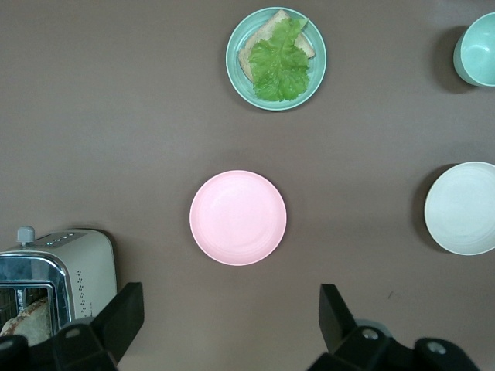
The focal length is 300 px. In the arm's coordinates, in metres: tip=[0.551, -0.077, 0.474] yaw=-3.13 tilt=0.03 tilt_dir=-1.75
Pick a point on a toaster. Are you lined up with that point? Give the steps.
Toaster: at (64, 268)
Spot straight below the gripper: (244, 204)
Error right in the image ≈ -0.288 m
Error up in the image ≈ -0.079 m
Image right, in the arm's axes = (cos(yaw), sin(yaw)) = (cos(-3.13), sin(-3.13)) = (-1.000, -0.012)
Image up, in the arm's axes = (-sin(yaw), cos(yaw)) = (0.012, -1.000)
Move = error right · image right + error up · image up = -0.288 · (-1.000, -0.012) + (-0.079) · (0.012, -1.000) = (0.287, 0.082) m
Goal = tip + move = (0.551, -0.077) + (0.287, 0.082) = (0.838, 0.005) m
Distance to move = √(0.287² + 0.082²) = 0.298 m
Lined up (within 0.02 m)? 0.298 ≥ 0.02, so no
